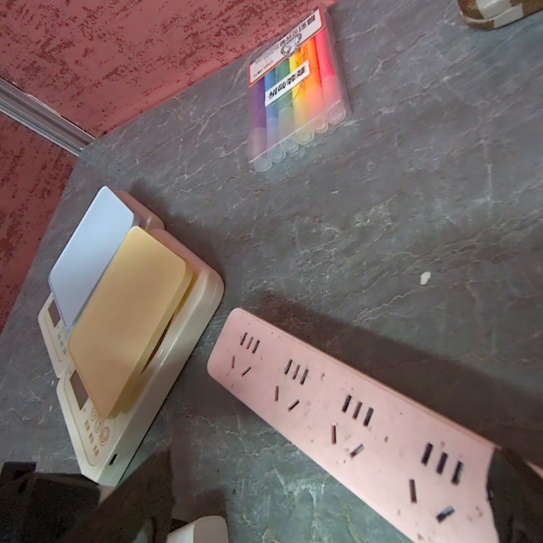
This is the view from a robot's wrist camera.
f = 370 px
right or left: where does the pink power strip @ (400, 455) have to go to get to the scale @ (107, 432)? left
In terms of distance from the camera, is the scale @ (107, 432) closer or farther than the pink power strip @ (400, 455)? farther
